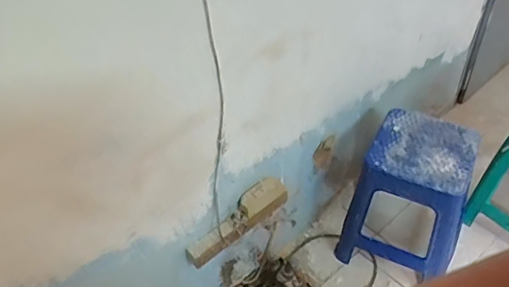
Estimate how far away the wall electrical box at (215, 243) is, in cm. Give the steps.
Endpoints: (188, 261), (239, 222)
Physical span ≈ 17.4 cm
Apparent span = sqrt((239 - 188)^2 + (261 - 222)^2) = 64 px
Focal length ≈ 490 px
Depth = focal length * physical span / apparent span = 490 * 17.4 / 64 = 133.2 cm
